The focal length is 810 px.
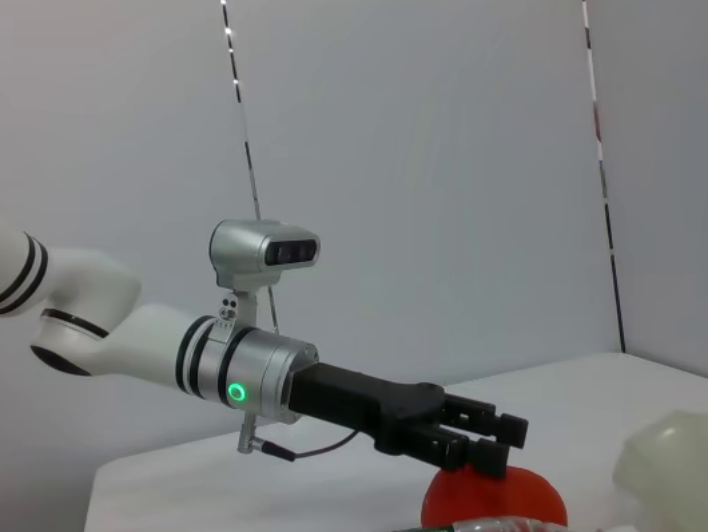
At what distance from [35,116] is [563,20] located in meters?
0.563

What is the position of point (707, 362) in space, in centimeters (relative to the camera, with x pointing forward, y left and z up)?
(81.2, -35.3, -9.7)

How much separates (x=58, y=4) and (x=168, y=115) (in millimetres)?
143

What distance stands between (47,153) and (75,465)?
12.49 inches

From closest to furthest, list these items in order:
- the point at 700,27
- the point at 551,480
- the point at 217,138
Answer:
the point at 551,480 → the point at 700,27 → the point at 217,138

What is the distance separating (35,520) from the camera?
2.744ft

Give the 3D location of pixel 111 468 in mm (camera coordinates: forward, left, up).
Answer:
(813, 240, -201)

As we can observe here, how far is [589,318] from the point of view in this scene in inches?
37.25

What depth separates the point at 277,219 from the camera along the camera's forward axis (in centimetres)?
85.4

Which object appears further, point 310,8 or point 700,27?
point 310,8

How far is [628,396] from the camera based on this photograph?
80.1cm

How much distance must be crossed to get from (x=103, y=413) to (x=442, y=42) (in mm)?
528

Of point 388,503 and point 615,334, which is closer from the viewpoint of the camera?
point 388,503

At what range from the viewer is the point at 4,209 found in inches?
31.30

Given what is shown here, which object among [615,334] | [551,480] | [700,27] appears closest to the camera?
[551,480]

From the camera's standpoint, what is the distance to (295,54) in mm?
837

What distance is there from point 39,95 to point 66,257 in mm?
286

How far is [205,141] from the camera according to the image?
0.827 m

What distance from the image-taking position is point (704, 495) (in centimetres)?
51.5

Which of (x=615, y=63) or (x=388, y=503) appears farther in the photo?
(x=615, y=63)

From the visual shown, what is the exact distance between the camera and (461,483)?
502 mm

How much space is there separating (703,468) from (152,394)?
1.772 feet

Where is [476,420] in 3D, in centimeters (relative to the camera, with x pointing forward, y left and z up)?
(53.2, -8.0, -10.1)
